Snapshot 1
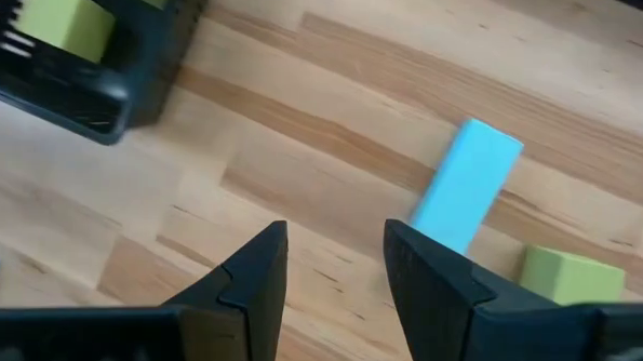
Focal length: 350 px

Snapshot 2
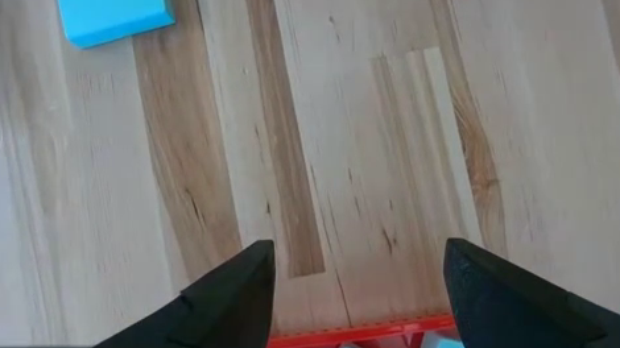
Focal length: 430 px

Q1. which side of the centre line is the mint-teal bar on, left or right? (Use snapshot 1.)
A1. right

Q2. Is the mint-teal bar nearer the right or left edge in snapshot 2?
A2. left

